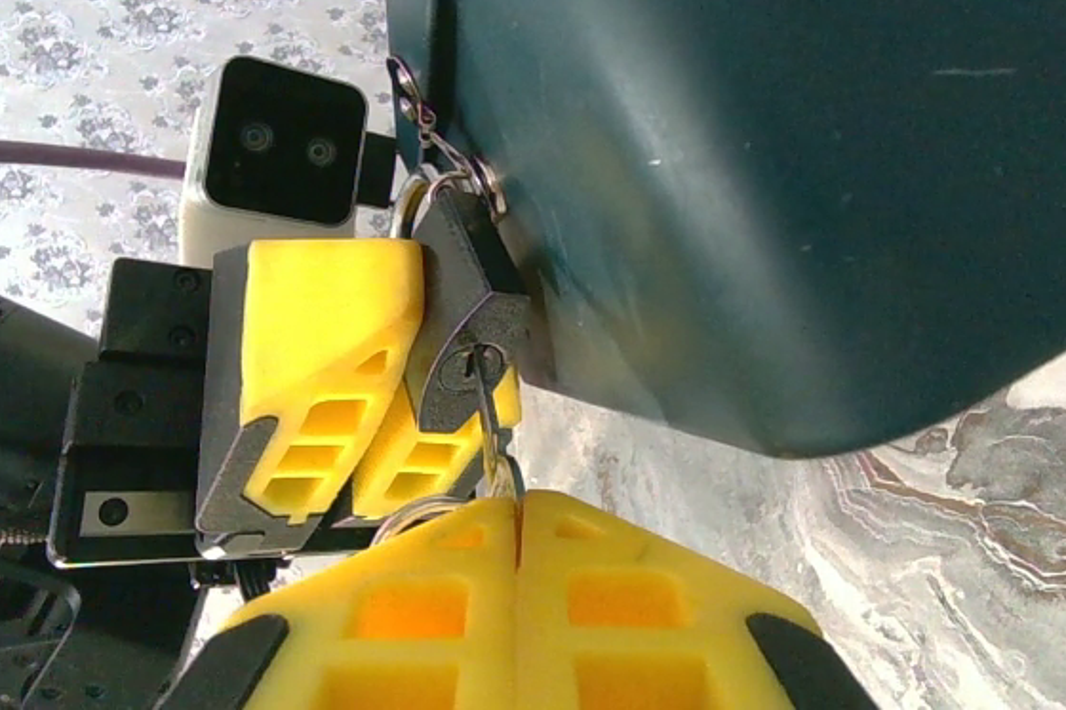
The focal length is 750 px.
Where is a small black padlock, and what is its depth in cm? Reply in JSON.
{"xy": [474, 282], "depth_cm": 11.3}
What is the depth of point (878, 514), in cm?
19.2
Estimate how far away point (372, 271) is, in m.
0.126
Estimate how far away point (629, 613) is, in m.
0.073
